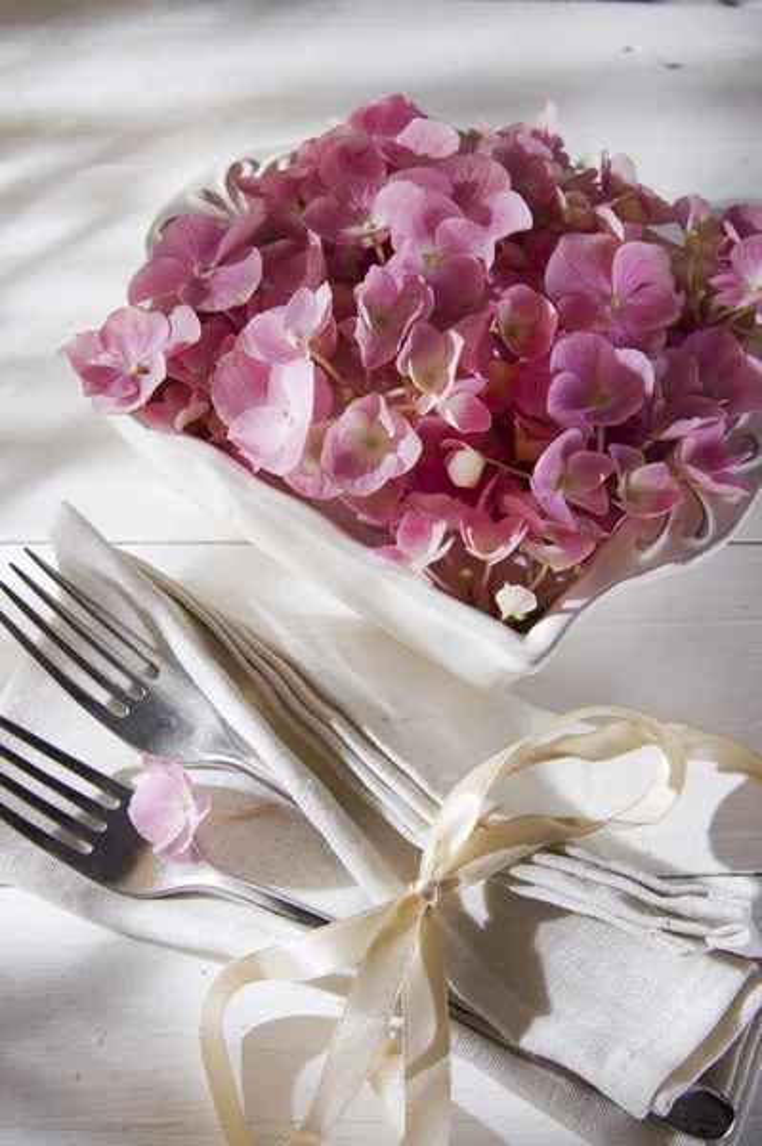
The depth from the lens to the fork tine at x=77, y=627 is 46.0 cm.
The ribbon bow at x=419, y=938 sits 42.5 cm from the camera.
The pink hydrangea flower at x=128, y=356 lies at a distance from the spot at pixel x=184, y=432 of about 2.3 cm.
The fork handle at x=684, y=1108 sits 42.6 cm from the camera.
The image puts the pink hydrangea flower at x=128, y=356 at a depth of 44.6 cm.
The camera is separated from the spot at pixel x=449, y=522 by 42.8 cm.
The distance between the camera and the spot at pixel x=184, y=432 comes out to 44.8 cm.
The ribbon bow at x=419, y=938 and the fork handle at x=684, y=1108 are 7.5 cm apart.
